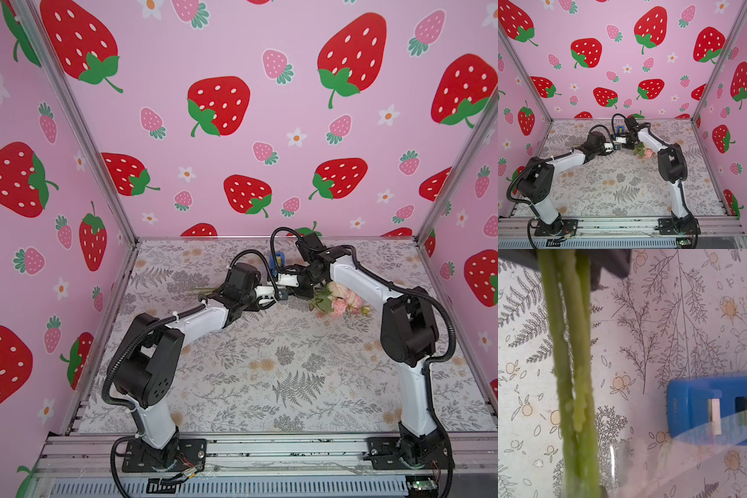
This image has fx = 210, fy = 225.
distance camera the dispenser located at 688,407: 7.2 in.
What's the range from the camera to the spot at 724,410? 7.4 in.
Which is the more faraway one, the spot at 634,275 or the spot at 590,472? The spot at 634,275.
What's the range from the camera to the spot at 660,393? 8.0 in.
